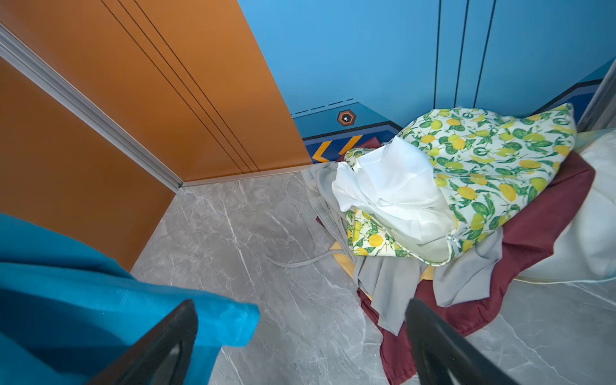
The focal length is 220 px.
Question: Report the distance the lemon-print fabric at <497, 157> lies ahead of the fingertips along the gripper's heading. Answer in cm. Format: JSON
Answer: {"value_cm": 26.3}

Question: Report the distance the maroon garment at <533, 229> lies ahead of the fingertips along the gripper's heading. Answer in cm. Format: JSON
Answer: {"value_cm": 17.2}

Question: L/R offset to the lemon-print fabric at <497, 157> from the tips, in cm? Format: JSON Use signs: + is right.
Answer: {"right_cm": 31.9}

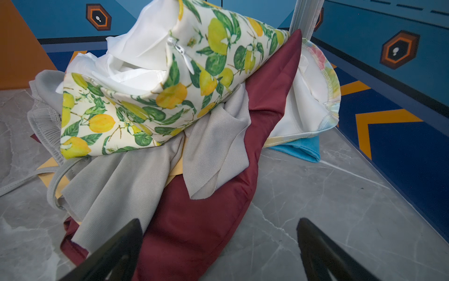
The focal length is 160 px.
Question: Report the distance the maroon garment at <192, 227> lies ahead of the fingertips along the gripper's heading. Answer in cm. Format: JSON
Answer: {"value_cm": 3.8}

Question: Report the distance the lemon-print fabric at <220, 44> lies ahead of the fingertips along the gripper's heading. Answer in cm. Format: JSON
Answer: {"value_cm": 8.6}

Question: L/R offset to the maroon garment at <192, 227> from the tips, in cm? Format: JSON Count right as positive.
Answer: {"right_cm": -2.5}

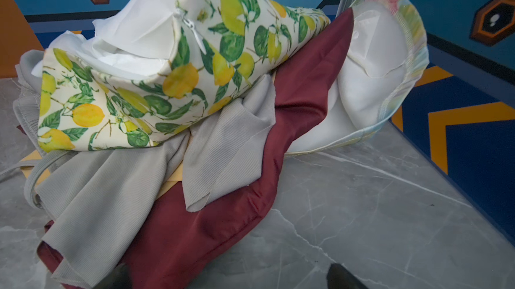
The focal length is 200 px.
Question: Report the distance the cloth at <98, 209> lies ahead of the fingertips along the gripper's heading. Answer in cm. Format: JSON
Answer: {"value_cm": 6.0}

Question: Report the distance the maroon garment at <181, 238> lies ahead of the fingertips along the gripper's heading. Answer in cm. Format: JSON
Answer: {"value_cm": 5.4}

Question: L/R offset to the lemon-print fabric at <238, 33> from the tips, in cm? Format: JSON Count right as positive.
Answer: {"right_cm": 0.9}

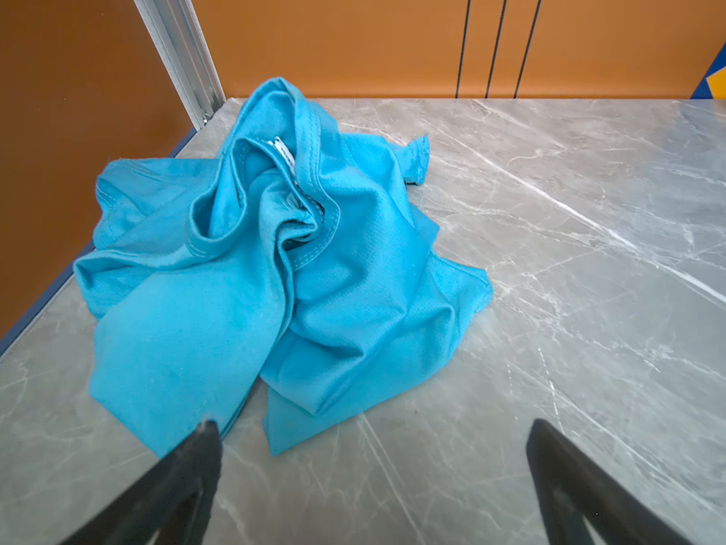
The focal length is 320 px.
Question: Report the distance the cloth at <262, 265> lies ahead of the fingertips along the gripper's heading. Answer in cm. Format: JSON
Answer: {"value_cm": 8.2}

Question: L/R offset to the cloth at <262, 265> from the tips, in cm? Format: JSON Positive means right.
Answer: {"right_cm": -5.6}

